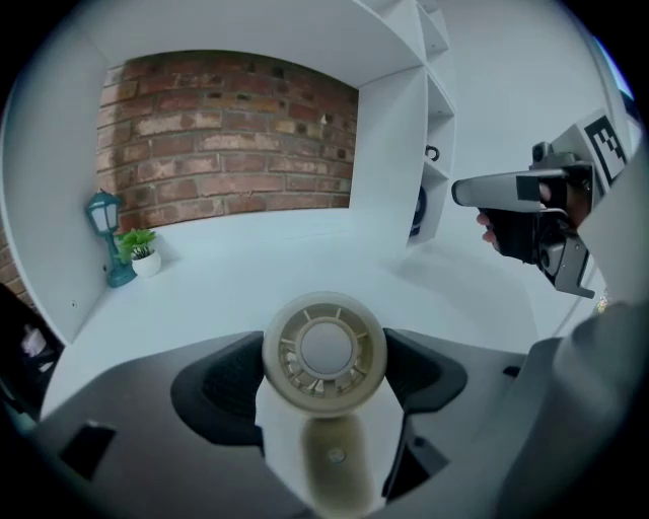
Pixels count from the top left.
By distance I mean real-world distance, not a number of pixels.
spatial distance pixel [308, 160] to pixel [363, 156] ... 7.2 inches
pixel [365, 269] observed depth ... 13.0 inches
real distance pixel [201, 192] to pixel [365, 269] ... 18.4 inches
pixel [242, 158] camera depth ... 14.1 inches
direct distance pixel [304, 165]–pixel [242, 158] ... 7.9 inches
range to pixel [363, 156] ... 16.8 inches
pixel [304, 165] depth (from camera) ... 18.6 inches
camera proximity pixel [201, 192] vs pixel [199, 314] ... pixel [199, 314]
